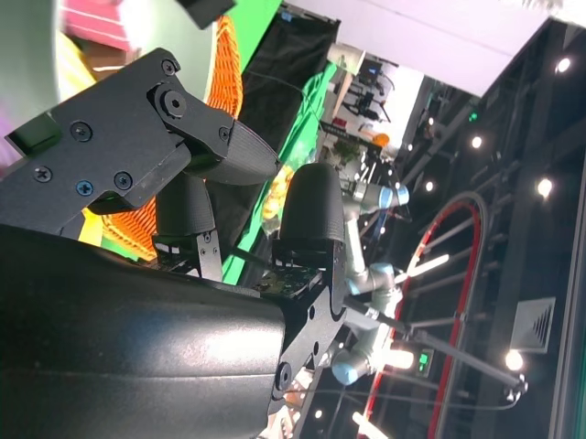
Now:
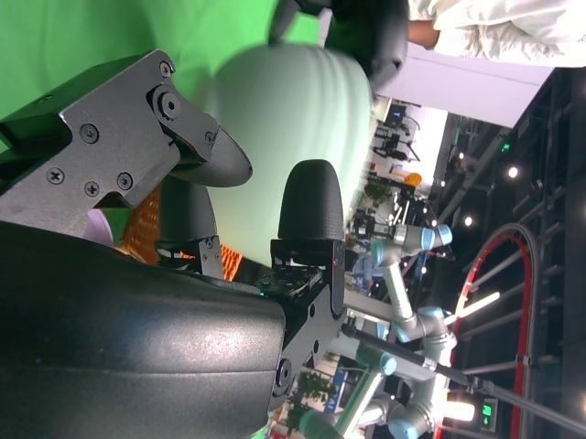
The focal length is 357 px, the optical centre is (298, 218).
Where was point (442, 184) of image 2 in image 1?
[409, 148]
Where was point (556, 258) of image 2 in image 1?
[502, 227]
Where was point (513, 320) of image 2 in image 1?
[457, 281]
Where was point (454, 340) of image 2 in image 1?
[400, 295]
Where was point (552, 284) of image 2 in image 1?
[496, 251]
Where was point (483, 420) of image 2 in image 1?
[419, 367]
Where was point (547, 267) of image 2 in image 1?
[493, 235]
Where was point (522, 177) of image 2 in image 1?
[484, 148]
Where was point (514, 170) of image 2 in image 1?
[477, 140]
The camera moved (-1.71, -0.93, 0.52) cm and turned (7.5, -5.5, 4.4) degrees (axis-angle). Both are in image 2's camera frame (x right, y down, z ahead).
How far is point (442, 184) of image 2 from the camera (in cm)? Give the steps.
In image 1: (409, 148)
Lens distortion: small
Without the rotation = (409, 148) rotated by (-7.5, 5.5, -4.4) degrees = (441, 184)
Disparity in x = 441 - 442 = -1 px, too small to triangulate
Depth by eye ≈ 573.6 cm
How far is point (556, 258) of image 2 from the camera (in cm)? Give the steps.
In image 1: (502, 227)
Lens distortion: small
Without the rotation = (502, 227) rotated by (-7.5, 5.5, -4.4) degrees = (554, 258)
Disparity in x = 554 - 556 = -2 px, too small to triangulate
Depth by eye ≈ 394.2 cm
